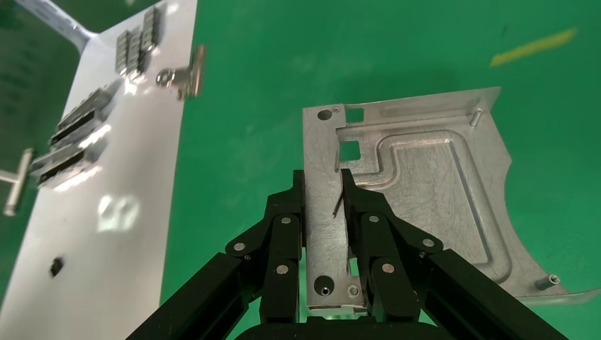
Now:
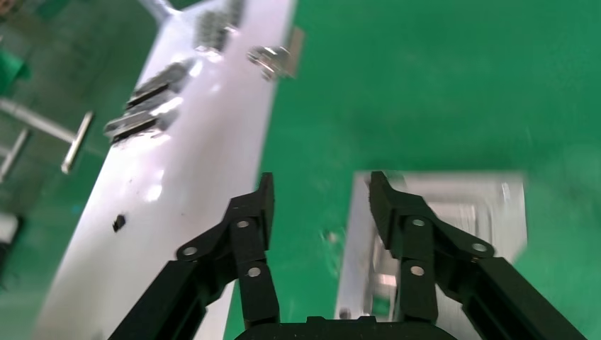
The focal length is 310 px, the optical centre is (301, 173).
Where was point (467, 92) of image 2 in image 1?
[383, 93]
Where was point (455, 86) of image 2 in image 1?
[372, 87]
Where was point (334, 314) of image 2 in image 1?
hidden
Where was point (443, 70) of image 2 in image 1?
[361, 72]
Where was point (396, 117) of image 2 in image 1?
hidden
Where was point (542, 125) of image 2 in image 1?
hidden
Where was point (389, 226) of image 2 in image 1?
on the gripper
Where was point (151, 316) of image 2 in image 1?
on the gripper
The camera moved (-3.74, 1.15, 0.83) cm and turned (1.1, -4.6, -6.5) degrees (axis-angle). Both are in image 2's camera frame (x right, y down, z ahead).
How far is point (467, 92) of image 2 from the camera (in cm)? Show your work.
Match in image 1: (383, 93)
Lens distortion: small
Without the rotation = (383, 93) rotated by (-1.1, 4.6, 6.5) degrees = (418, 109)
Parallax in x = 418 - 467 = -49 px
Pixels from centre = 418 - 301 = 117 px
Depth = (focal length × move right - pixels from centre × move ahead) / parallax = (310 × (-3.74) - 117 × 0.83) / (-49) = (-1159.4 - 97.11) / (-49) = -1256.51 / (-49) = 25.6 cm
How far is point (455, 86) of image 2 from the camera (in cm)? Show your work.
Match in image 1: (372, 87)
Lens distortion: small
Without the rotation = (372, 87) rotated by (-1.1, 4.6, 6.5) degrees = (407, 102)
Parallax in x = 407 - 455 = -48 px
Pixels from centre = 407 - 301 = 106 px
Depth = (focal length × move right - pixels from centre × move ahead) / parallax = (310 × (-3.74) - 106 × 0.83) / (-48) = (-1159.4 - 87.98) / (-48) = -1247.38 / (-48) = 26.0 cm
